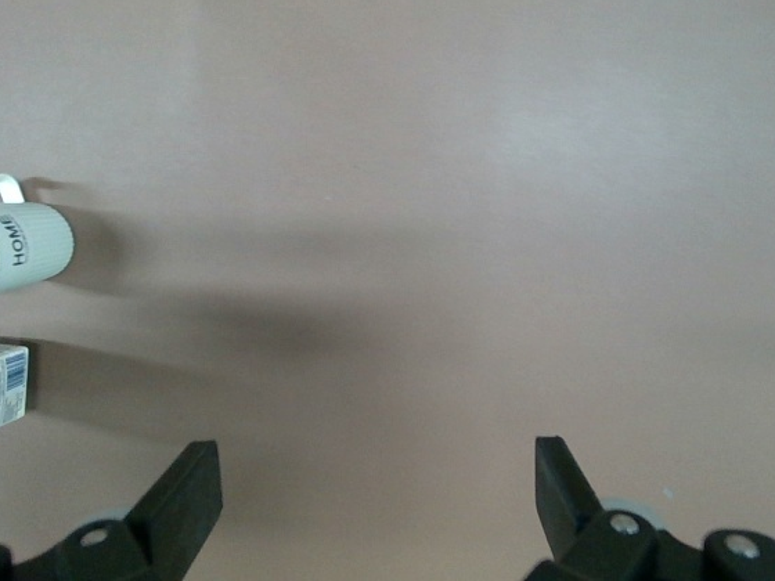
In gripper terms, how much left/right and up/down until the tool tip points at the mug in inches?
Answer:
left by 12.7 and up by 1.2
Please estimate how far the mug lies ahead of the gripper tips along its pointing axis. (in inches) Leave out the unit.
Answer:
11.5
